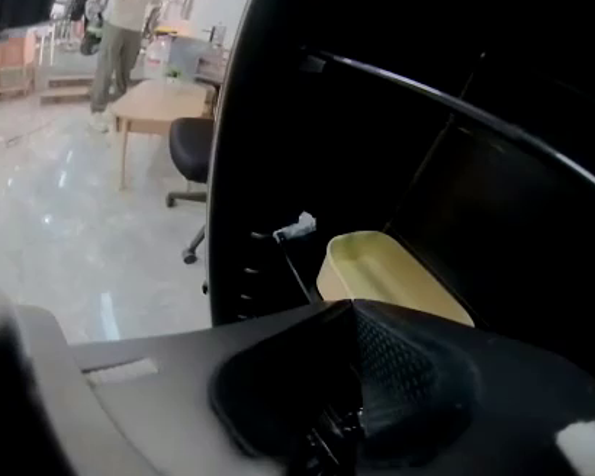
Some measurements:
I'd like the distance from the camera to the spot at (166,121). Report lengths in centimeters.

It's 92cm away.

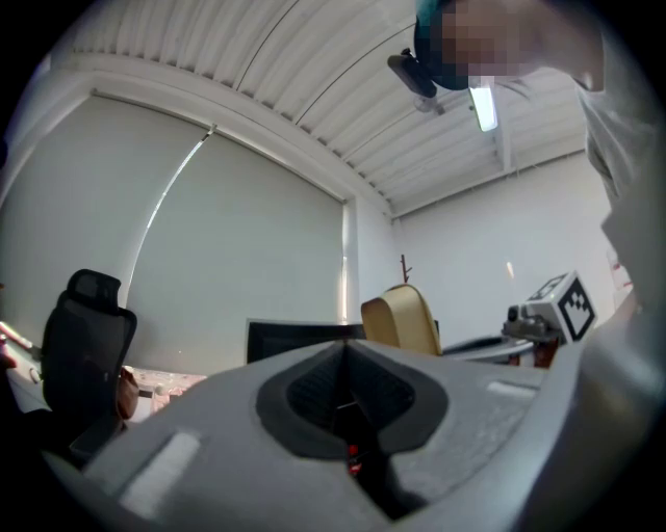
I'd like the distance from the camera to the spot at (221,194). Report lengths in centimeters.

It's 100cm away.

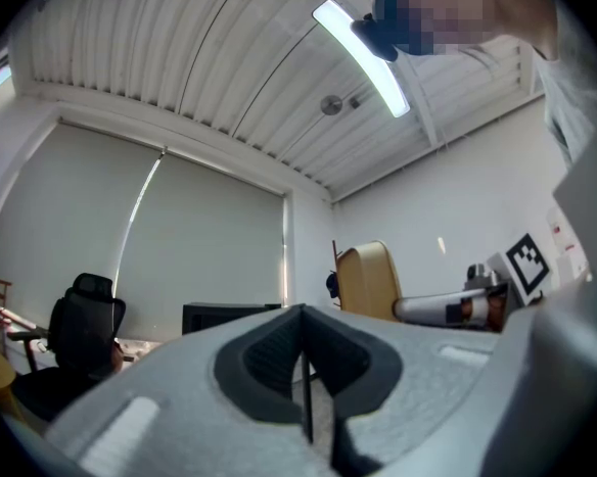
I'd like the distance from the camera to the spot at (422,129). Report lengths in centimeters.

It's 149cm away.

